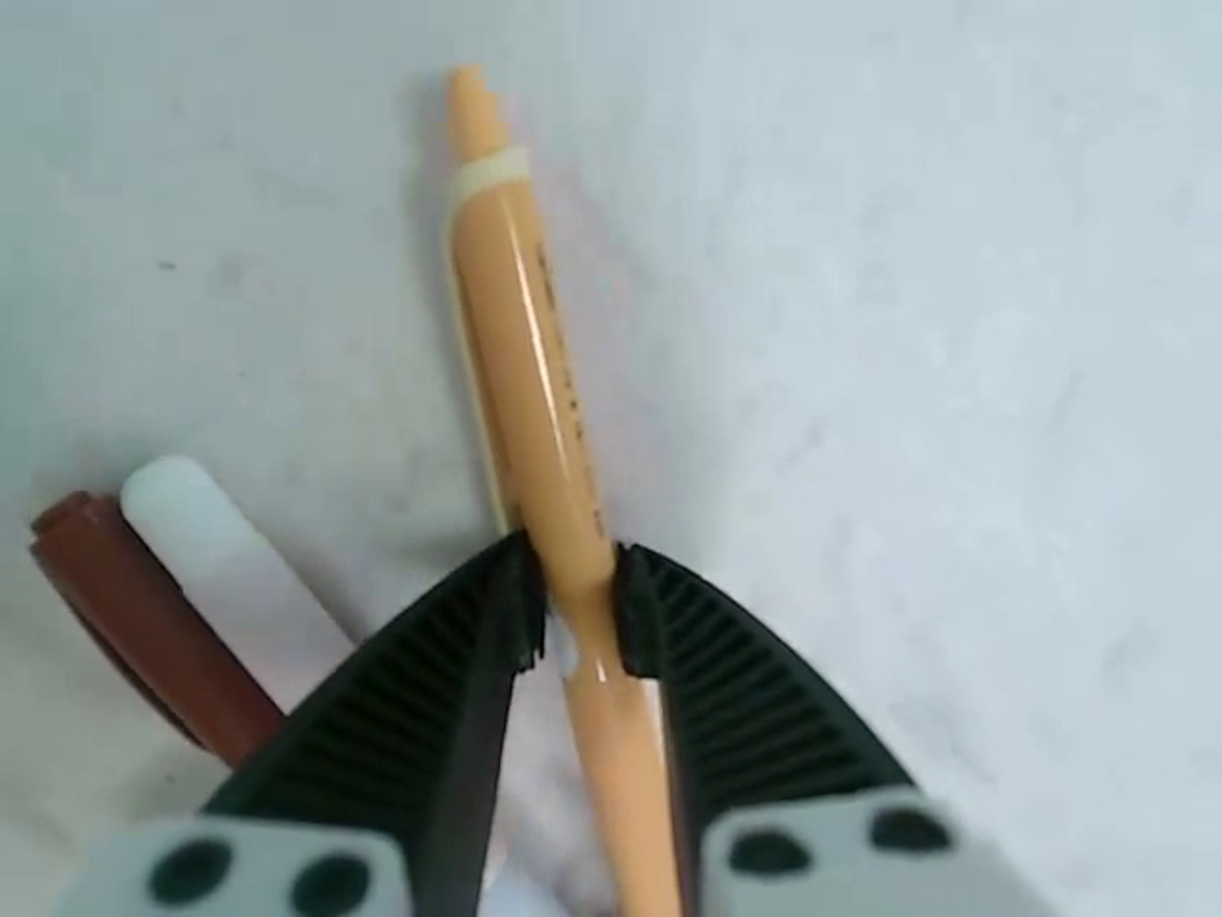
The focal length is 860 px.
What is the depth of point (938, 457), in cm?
13.9
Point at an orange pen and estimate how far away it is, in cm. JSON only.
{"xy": [518, 346], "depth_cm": 12.3}
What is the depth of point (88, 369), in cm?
12.7
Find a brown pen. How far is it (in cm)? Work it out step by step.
Pixel: (134, 621)
Opposite edges: (111, 663), (189, 601)
Span in pixels = √((189 - 111)² + (663 - 601)²) = 100 px
Physical span ≈ 1.5 cm
Distance = focal length × physical span / span in pixels = 860 × 1.5 / 100 = 12.9 cm
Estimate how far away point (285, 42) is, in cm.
11.7
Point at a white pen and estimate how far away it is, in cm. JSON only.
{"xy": [222, 562], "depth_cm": 13.0}
